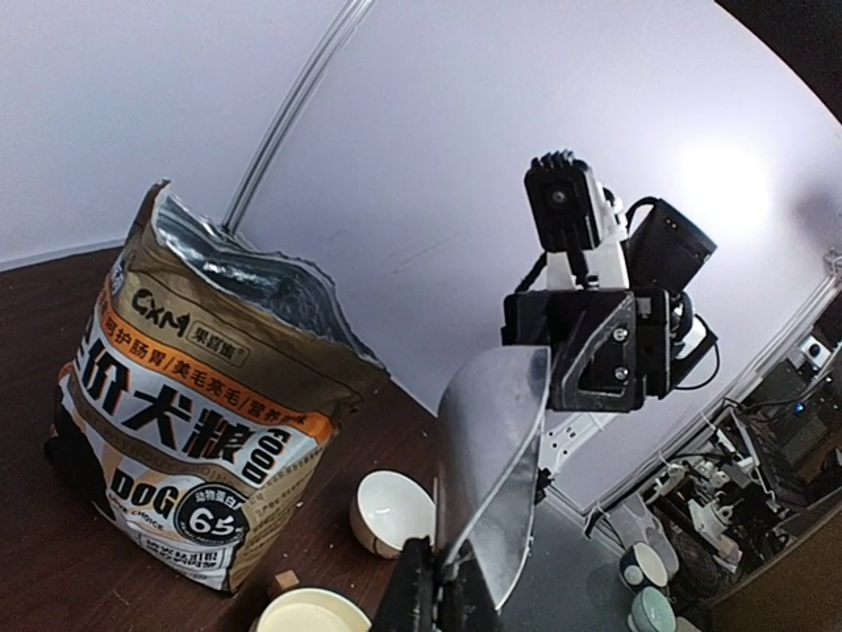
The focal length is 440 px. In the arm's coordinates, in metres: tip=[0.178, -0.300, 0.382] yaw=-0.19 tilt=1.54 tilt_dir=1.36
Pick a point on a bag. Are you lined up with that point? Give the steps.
Bag: pixel (215, 375)
Spot straight below the gripper: (437, 559)
Error right in the image ≈ -0.088 m
Error up in the image ≈ 0.153 m
Image right, in the arm's axes = (cos(yaw), sin(yaw)) = (cos(-0.19), sin(-0.19)) = (0.982, -0.189)
Image up, in the arm's axes = (-sin(yaw), cos(yaw)) = (0.189, 0.982)
Move = error right × image right + error up × image up = -0.088 × (0.982, -0.189) + 0.153 × (0.189, 0.982) = (-0.057, 0.167) m
Target = tip + move = (0.178, -0.300) + (-0.057, 0.167) = (0.121, -0.133) m
Distance to move = √((-0.057)² + 0.167²) = 0.176 m
Lined up (within 0.02 m)? 0.176 ≥ 0.02, so no
